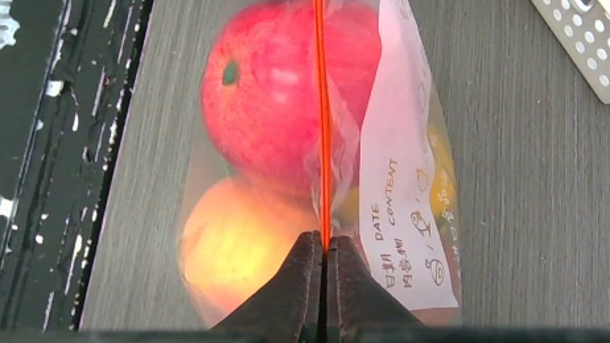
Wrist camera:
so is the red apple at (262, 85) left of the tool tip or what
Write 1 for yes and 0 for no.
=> 1
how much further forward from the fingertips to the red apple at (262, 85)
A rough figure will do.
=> 6 centimetres.
